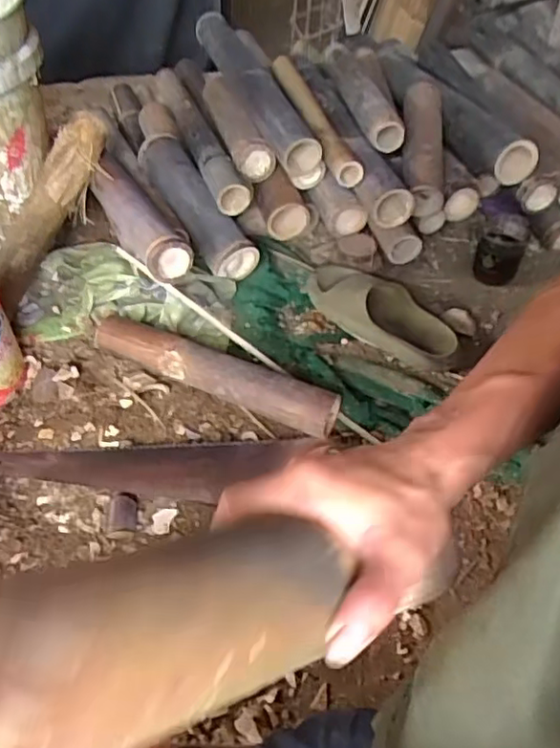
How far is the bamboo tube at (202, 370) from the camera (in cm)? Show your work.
Opposite edges: (95, 325), (335, 420)
Real span: about 34.3 cm
Span in the image = sqrt((335 - 95)^2 + (420 - 325)^2) = 258 px
Focal length: about 620 px
Distance = focal length * real span / span in the image = 620 * 34.3 / 258 = 82.4 cm
